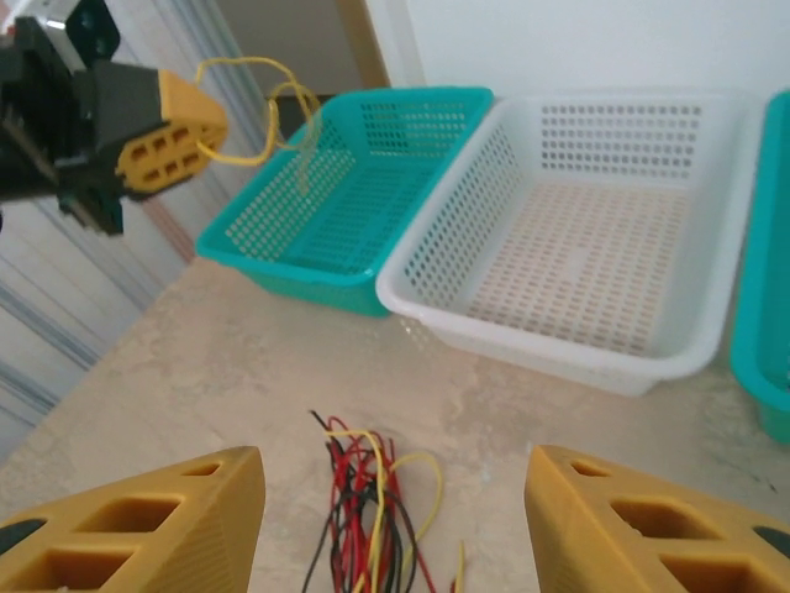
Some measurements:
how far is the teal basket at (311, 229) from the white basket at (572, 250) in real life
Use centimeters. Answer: 35.4 cm
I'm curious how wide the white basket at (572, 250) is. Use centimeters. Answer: 26.9 cm
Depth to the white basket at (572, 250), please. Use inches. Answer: 20.8 in
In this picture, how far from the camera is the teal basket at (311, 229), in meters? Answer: 0.692 m
